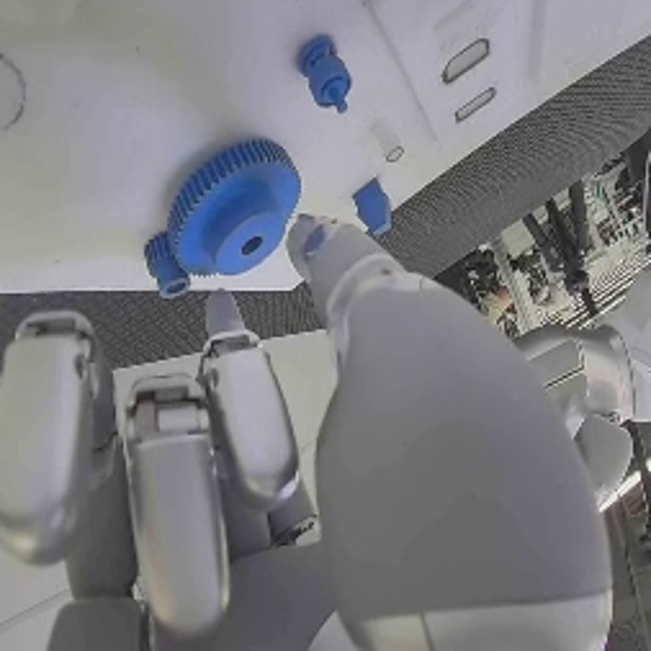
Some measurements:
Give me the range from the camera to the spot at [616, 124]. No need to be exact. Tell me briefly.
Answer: Its depth is about 321 millimeters.
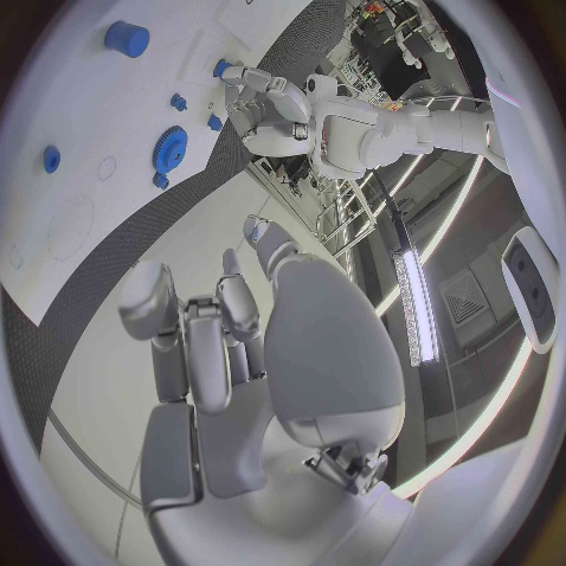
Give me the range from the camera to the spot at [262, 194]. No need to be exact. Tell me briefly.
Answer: Its depth is about 1391 millimeters.
